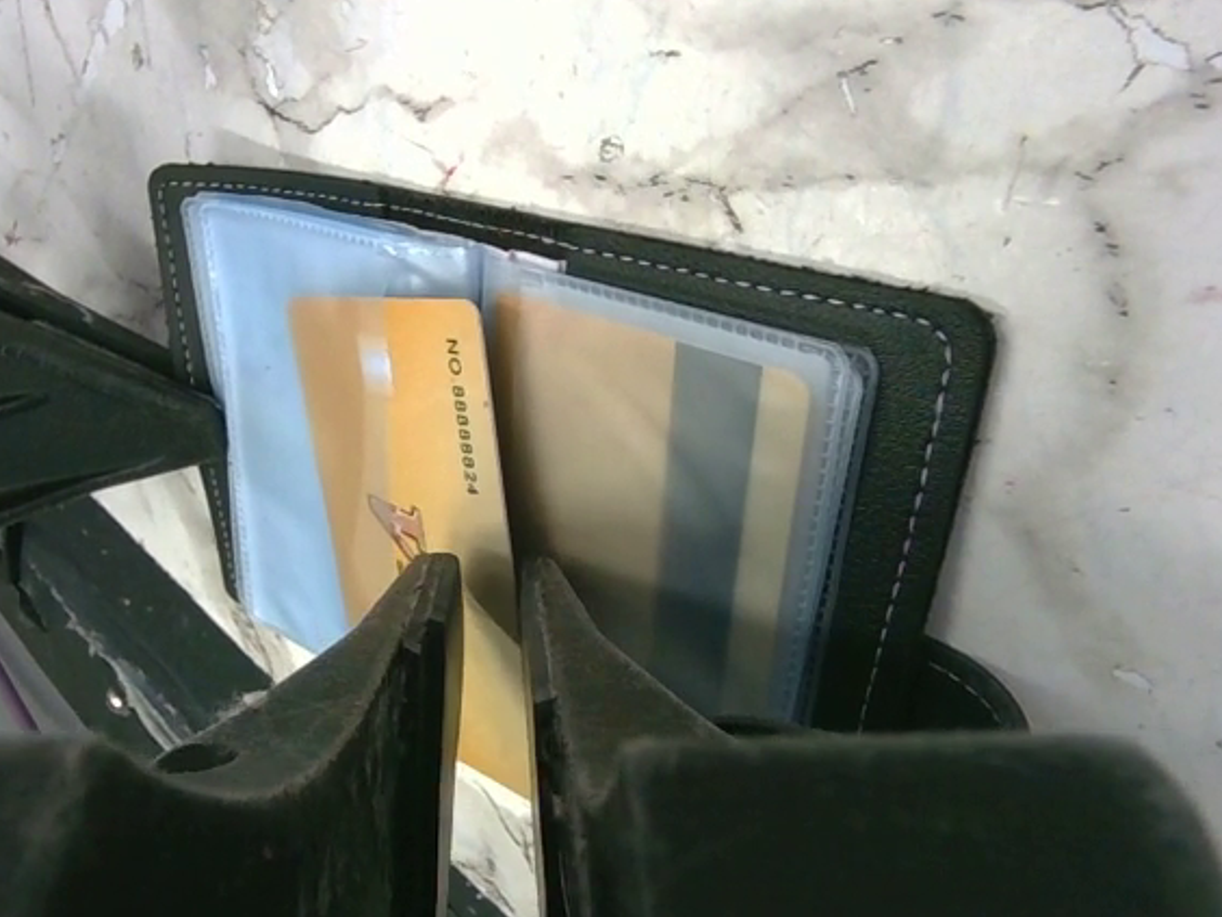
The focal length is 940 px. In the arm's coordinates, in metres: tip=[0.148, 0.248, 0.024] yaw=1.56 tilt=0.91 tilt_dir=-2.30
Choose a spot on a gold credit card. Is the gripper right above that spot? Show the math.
Gold credit card: pixel (386, 350)
Spot straight below the gripper: (503, 572)
Offset right in the image ≈ -0.024 m
Offset up in the image ≈ 0.034 m
Image right, in the arm's axes = (cos(yaw), sin(yaw)) = (cos(1.56), sin(1.56)) = (0.011, 1.000)
Image up, in the arm's axes = (-sin(yaw), cos(yaw)) = (-1.000, 0.011)
Move = offset right × image right + offset up × image up = -0.024 × (0.011, 1.000) + 0.034 × (-1.000, 0.011) = (-0.034, -0.024) m
Target = tip + move = (0.148, 0.248) + (-0.034, -0.024) = (0.114, 0.224) m
Length of the move = √((-0.034)² + (-0.024)²) = 0.042 m
Lined up (within 0.02 m)? 0.042 ≥ 0.02, so no
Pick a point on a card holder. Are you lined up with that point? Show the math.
Card holder: pixel (921, 334)
Spot straight below the gripper: (503, 572)
Offset right in the image ≈ 0.059 m
Offset up in the image ≈ 0.046 m
Image right, in the arm's axes = (cos(yaw), sin(yaw)) = (cos(1.56), sin(1.56)) = (0.011, 1.000)
Image up, in the arm's axes = (-sin(yaw), cos(yaw)) = (-1.000, 0.011)
Move = offset right × image right + offset up × image up = 0.059 × (0.011, 1.000) + 0.046 × (-1.000, 0.011) = (-0.045, 0.060) m
Target = tip + move = (0.148, 0.248) + (-0.045, 0.060) = (0.103, 0.308) m
Length of the move = √((-0.045)² + 0.060²) = 0.075 m
Lined up (within 0.02 m)? 0.075 ≥ 0.02, so no
